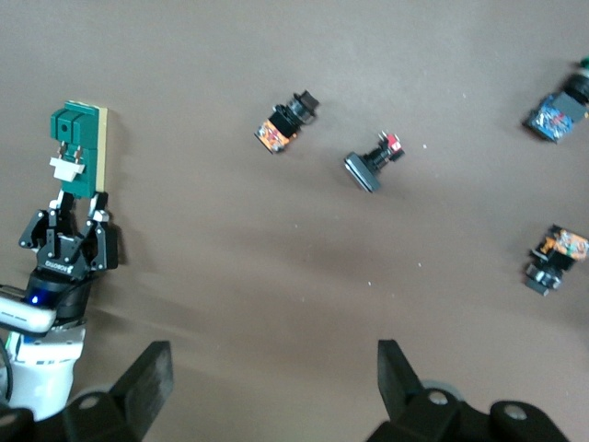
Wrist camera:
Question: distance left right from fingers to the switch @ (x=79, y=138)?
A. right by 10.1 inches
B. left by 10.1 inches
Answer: B

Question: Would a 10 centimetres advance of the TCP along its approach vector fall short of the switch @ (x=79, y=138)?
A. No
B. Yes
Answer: B

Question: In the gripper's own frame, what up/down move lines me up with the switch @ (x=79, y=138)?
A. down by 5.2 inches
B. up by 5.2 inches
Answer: B

